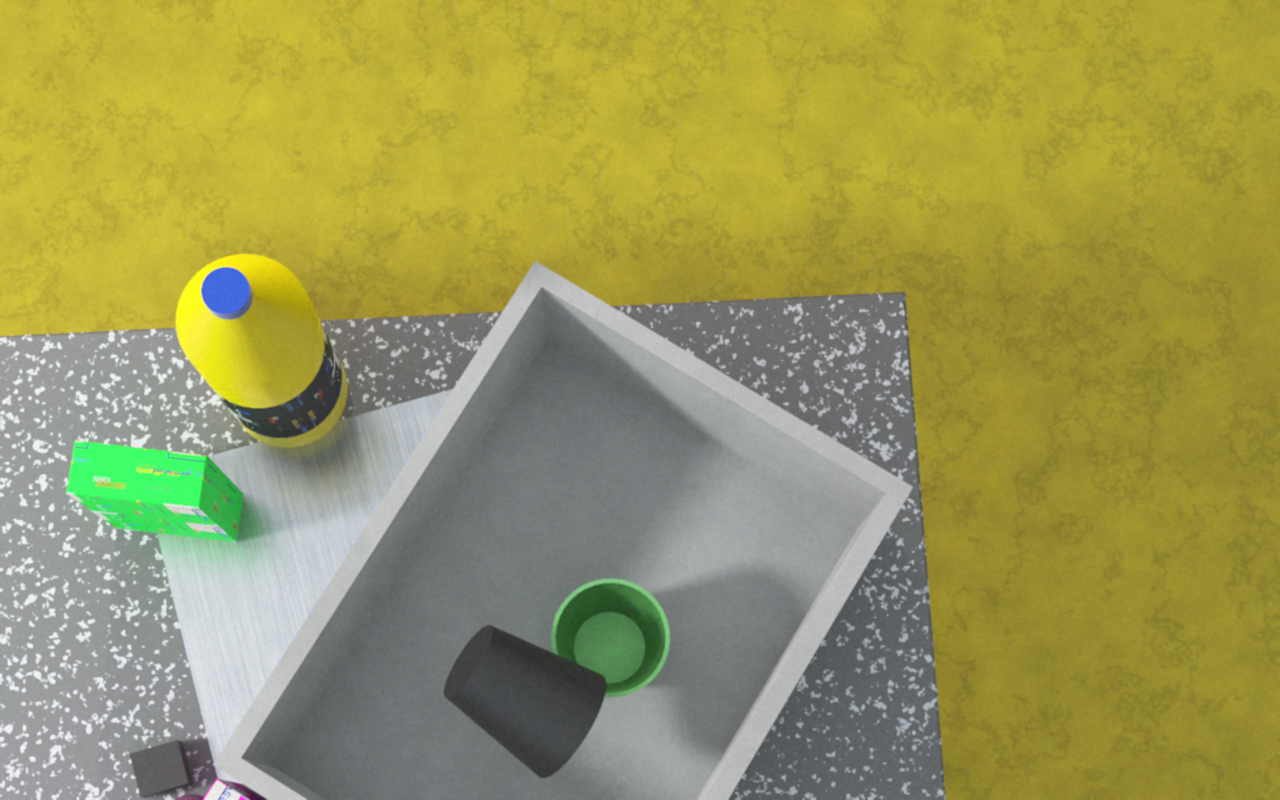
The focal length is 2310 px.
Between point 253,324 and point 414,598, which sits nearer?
point 253,324

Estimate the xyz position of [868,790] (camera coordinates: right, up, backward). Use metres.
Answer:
(0.167, -0.285, -1.684)

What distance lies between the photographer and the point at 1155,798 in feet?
8.096

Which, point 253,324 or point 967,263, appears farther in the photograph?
point 967,263

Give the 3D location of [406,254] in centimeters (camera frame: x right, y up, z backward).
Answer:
(-26.0, 16.2, -256.6)

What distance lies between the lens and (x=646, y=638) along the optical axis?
168.6 centimetres

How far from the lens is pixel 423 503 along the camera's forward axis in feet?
5.346

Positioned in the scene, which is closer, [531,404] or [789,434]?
[789,434]

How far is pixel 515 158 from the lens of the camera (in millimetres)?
2590

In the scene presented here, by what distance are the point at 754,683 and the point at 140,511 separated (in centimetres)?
46.0

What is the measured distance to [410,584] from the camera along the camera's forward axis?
1703 millimetres

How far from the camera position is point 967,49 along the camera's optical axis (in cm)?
262.7

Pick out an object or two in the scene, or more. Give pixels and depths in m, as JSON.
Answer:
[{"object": "cup", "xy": [526, 697], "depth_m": 1.532}, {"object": "box", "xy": [155, 491], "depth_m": 1.546}]

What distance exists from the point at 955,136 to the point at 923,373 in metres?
0.277

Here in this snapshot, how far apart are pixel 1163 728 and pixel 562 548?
1.020 metres

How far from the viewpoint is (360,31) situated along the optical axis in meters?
2.615

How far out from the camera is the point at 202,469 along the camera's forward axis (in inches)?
61.02

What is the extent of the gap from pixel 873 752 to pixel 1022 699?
834mm
